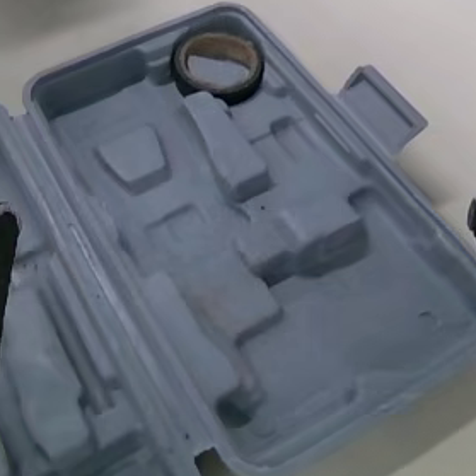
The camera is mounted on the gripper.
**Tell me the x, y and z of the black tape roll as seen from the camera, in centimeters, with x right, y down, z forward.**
1.0, -6.2, 33.0

